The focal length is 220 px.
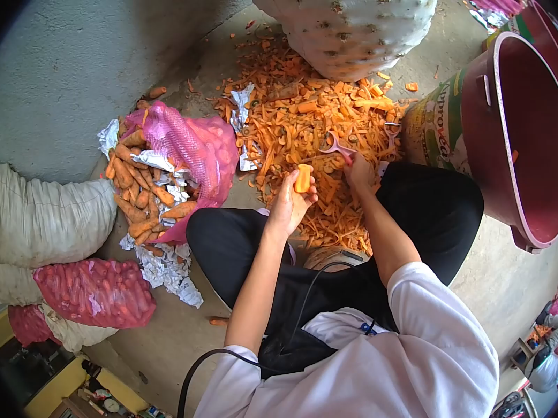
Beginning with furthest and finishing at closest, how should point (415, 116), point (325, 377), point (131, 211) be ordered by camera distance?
1. point (131, 211)
2. point (415, 116)
3. point (325, 377)

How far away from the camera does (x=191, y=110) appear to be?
756 millimetres

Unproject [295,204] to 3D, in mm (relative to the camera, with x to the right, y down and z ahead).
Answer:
(33, -9, 416)

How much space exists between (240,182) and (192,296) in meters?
0.57

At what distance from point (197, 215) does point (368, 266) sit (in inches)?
14.16

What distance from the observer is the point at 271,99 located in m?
0.63

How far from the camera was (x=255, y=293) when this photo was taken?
34.6 centimetres

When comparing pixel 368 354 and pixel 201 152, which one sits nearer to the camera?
pixel 368 354

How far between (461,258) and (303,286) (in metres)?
0.31

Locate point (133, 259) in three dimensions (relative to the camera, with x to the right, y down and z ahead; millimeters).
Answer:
(-773, 268, 927)

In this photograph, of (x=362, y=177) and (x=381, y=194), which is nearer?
(x=362, y=177)

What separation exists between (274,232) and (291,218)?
0.142ft

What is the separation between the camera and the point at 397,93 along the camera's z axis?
600 mm

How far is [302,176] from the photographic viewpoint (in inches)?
15.86

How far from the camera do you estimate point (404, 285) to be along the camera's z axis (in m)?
0.25

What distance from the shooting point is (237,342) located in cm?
30.4

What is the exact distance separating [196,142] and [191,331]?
1014 mm

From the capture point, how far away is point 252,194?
772 mm

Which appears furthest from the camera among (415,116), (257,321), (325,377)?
(415,116)

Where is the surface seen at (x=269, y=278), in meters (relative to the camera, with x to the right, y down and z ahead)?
(-0.017, 0.124, 0.368)

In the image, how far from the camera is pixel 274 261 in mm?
379

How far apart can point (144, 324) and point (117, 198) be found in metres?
0.71
